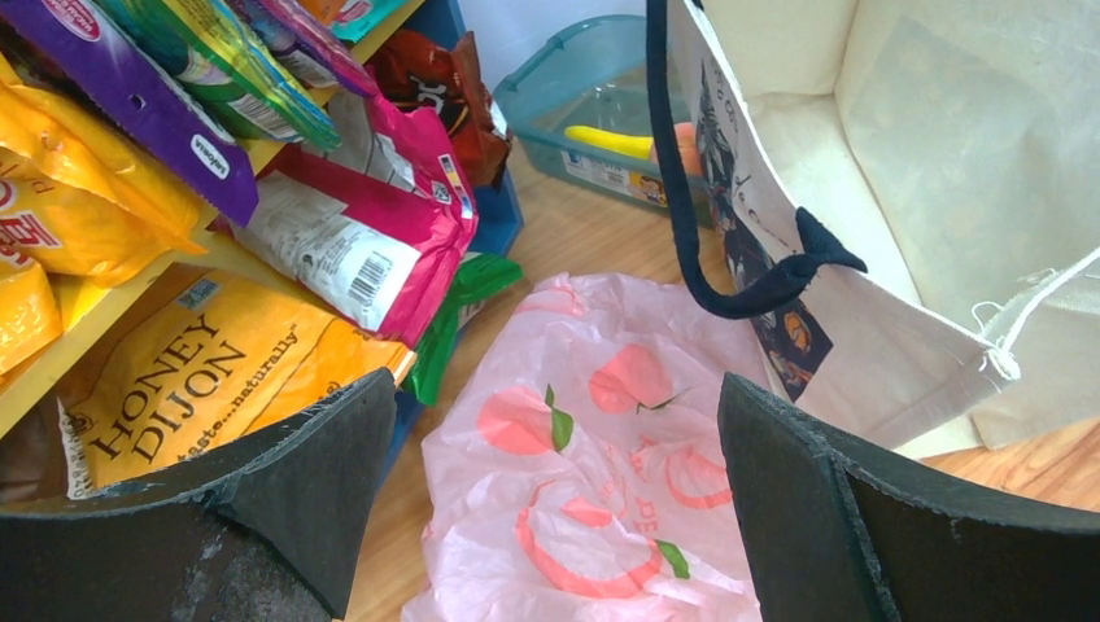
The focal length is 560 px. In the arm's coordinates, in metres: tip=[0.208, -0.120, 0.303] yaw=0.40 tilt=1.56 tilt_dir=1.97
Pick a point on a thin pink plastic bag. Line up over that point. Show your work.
Thin pink plastic bag: pixel (583, 530)
Where the gripper would land: (618, 548)
Offset right in the image ≈ -0.017 m
Offset up in the image ≈ 0.009 m
Image right, in the arm's axes = (cos(yaw), sin(yaw)) = (cos(0.40), sin(0.40)) = (0.921, 0.389)
Image up, in the arm's axes = (-sin(yaw), cos(yaw)) = (-0.389, 0.921)
Move = offset right * image right + offset up * image up = -0.017 * (0.921, 0.389) + 0.009 * (-0.389, 0.921) = (-0.019, 0.002) m
New position = tip + move = (0.208, -0.120) + (-0.019, 0.002) = (0.189, -0.118) m
Distance to move = sqrt((-0.019)^2 + 0.002^2) = 0.019 m
Already lined up (within 0.02 m)? 0.019 < 0.02, so yes
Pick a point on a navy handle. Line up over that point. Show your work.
Navy handle: pixel (777, 288)
Where the gripper would land: (618, 548)
Offset right in the image ≈ 0.084 m
Offset up in the image ≈ 0.080 m
Image right, in the arm's axes = (cos(yaw), sin(yaw)) = (cos(0.40), sin(0.40)) = (0.921, 0.389)
Image up, in the arm's axes = (-sin(yaw), cos(yaw)) = (-0.389, 0.921)
Move = offset right * image right + offset up * image up = 0.084 * (0.921, 0.389) + 0.080 * (-0.389, 0.921) = (0.046, 0.106) m
New position = tip + move = (0.208, -0.120) + (0.046, 0.106) = (0.254, -0.014) m
Distance to move = sqrt(0.046^2 + 0.106^2) = 0.116 m
Already lined up (within 0.02 m)? 0.116 >= 0.02, so no
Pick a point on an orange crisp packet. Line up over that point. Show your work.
Orange crisp packet: pixel (223, 353)
Where the gripper would land: (618, 548)
Offset right in the image ≈ -0.217 m
Offset up in the image ≈ 0.104 m
Image right, in the arm's axes = (cos(yaw), sin(yaw)) = (cos(0.40), sin(0.40)) = (0.921, 0.389)
Image up, in the arm's axes = (-sin(yaw), cos(yaw)) = (-0.389, 0.921)
Move = offset right * image right + offset up * image up = -0.217 * (0.921, 0.389) + 0.104 * (-0.389, 0.921) = (-0.240, 0.011) m
New position = tip + move = (0.208, -0.120) + (-0.240, 0.011) = (-0.032, -0.109) m
Distance to move = sqrt((-0.240)^2 + 0.011^2) = 0.240 m
Already lined up (within 0.02 m)? 0.240 >= 0.02, so no
